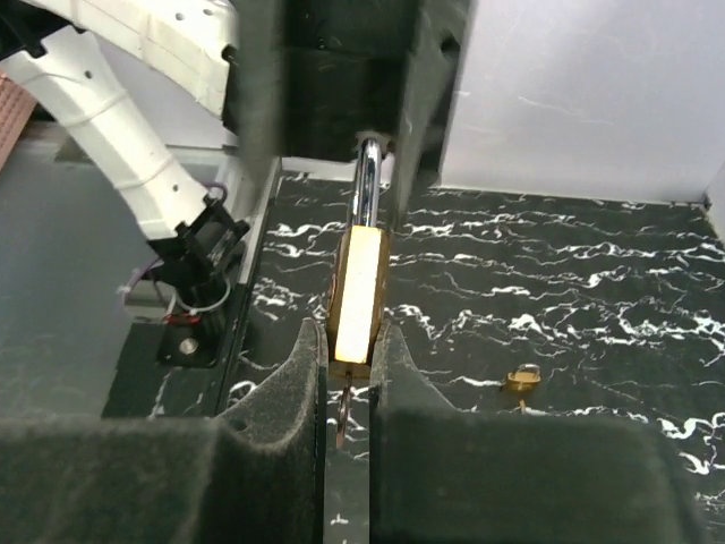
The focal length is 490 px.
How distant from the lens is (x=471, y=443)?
0.105ft

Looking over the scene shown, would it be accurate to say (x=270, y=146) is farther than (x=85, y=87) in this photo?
No

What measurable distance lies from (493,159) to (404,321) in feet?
1.15

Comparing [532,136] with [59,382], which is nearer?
[59,382]

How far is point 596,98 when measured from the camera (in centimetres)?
71.5

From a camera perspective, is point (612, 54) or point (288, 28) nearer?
point (288, 28)

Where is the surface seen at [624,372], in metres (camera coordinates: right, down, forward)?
(0.323, 0.124, 0.587)

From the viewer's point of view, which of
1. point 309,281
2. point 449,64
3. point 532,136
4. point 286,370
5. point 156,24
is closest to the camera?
point 286,370

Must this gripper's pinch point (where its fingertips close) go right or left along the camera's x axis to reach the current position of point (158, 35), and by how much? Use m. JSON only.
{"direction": "left", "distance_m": 0.136}

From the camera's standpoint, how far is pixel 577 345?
2.003 feet

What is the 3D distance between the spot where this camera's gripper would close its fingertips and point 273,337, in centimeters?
47.0

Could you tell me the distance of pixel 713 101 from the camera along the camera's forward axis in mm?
706

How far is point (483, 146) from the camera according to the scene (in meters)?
0.79

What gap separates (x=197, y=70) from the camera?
33.6cm

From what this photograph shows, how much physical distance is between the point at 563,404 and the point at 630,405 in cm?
8.1

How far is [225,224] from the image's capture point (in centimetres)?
54.8

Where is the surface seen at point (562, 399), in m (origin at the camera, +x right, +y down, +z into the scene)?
(0.234, 0.149, 0.562)

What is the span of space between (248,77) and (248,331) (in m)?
0.46

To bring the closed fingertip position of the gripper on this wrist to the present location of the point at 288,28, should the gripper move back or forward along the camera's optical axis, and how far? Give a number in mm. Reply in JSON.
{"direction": "forward", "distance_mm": 64}

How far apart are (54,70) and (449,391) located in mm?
485

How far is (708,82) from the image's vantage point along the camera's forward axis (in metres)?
0.69

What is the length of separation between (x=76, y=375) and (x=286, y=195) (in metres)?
0.37

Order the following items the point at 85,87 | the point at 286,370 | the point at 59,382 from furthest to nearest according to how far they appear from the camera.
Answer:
the point at 59,382
the point at 85,87
the point at 286,370

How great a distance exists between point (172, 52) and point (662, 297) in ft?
2.19

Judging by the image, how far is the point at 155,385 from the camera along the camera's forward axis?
55.4 centimetres

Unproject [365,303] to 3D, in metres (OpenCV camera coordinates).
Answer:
(0.001, 0.009, 0.136)

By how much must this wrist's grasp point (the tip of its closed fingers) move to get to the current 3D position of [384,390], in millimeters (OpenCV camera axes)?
(6, 3, -59)
